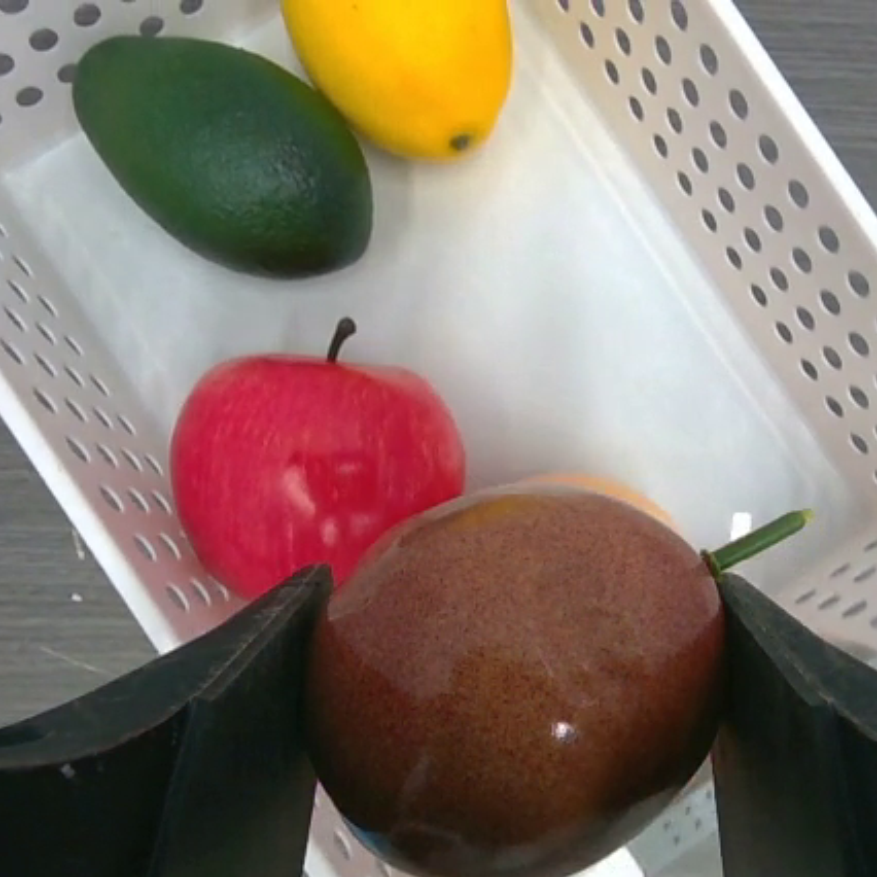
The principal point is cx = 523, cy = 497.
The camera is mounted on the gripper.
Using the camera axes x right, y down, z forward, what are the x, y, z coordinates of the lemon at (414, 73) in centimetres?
(-3.1, -12.0, 22.7)

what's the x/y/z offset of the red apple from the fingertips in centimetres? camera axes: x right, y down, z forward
(-5.2, -2.8, 4.7)

